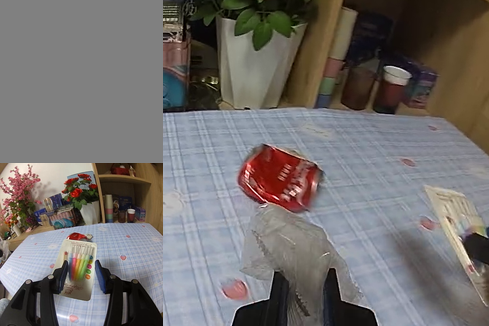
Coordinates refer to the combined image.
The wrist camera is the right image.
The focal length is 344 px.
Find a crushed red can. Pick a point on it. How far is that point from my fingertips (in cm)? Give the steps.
Where the fingertips would meet: at (301, 278), depth: about 13.1 cm
Crushed red can: at (279, 180), depth: about 42.9 cm
Forward = object depth - fingertip depth = 42.9 - 13.1 = 29.8 cm
Right of the fingertips: about -2.8 cm
Down from the fingertips: about -4.6 cm
Total distance = sqrt(forward^2 + right^2 + down^2) = sqrt(29.8^2 + (-2.8)^2 + (-4.6)^2) = 30.3 cm
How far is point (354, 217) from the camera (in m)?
0.46
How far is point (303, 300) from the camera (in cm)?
12.8
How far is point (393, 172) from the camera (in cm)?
56.9
